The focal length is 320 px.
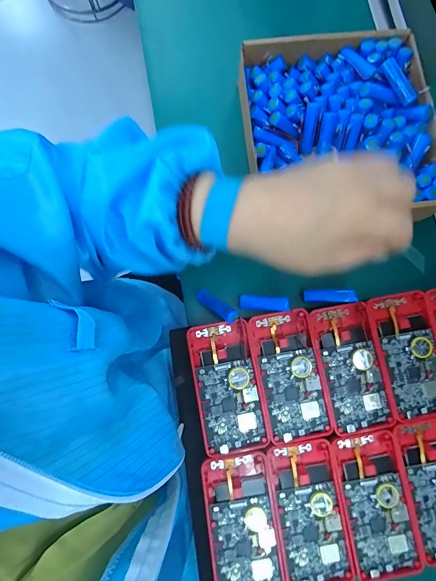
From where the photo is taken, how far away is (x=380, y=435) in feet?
1.02

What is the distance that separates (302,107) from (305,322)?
0.23 metres

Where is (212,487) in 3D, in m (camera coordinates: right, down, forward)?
(-0.005, 0.186, 0.307)

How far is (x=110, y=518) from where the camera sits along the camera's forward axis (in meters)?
0.21

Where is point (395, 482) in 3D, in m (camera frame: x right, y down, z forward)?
(0.167, 0.180, 0.304)

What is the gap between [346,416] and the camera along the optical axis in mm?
315

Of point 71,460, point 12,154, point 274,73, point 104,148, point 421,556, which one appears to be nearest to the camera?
point 71,460

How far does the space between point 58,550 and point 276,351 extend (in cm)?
22.1

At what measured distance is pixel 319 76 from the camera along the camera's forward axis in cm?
35.1

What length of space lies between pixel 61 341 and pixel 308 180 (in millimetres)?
197

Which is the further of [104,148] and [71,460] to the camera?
[104,148]

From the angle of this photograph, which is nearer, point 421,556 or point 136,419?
point 136,419

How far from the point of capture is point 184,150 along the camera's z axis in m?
0.23

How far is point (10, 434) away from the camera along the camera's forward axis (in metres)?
0.17

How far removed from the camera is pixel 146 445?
0.22 m

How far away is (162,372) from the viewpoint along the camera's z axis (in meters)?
0.33

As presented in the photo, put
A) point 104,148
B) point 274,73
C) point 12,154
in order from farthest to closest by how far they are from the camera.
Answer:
point 274,73 > point 12,154 > point 104,148

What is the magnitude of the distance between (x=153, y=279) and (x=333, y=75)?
0.35m

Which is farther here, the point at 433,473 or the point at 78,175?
the point at 433,473

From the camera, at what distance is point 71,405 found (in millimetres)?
189

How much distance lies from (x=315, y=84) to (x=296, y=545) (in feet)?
1.51

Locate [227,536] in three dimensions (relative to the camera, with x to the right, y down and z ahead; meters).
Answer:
(0.008, 0.224, 0.296)

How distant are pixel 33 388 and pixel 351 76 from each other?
41.6 cm
